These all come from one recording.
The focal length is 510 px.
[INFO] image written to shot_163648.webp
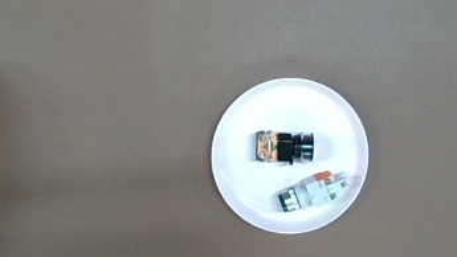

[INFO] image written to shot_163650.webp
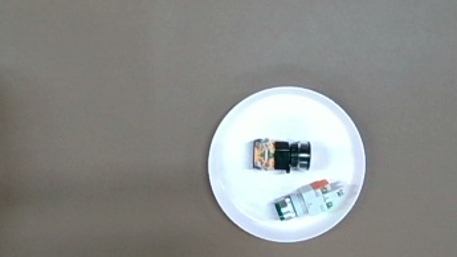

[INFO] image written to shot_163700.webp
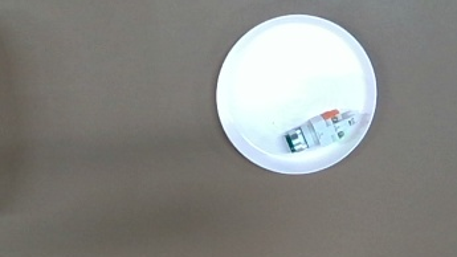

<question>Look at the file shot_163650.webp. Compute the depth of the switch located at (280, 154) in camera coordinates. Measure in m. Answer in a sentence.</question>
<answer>Relative to the camera, the switch located at (280, 154) sits at a depth of 0.60 m.</answer>
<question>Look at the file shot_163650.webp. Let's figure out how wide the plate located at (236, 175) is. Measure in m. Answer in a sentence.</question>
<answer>The width across the plate located at (236, 175) works out to 0.19 m.</answer>
